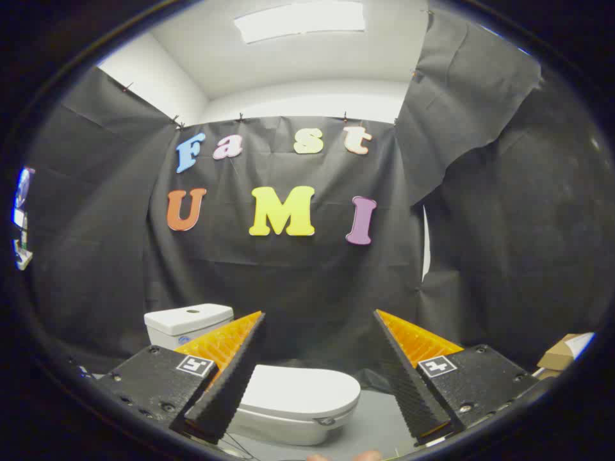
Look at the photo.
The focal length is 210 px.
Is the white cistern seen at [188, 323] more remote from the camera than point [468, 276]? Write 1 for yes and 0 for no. 0
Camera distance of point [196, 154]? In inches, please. Point [196, 154] sits 50.2 in from the camera.
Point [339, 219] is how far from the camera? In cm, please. Point [339, 219] sits 115.0 cm from the camera.
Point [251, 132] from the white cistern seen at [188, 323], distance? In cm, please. Measured point to point, point [251, 132] and the white cistern seen at [188, 323] are 139.5 cm apart.
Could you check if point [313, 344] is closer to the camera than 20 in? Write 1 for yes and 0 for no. 0
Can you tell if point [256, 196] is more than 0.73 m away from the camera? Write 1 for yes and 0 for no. 1
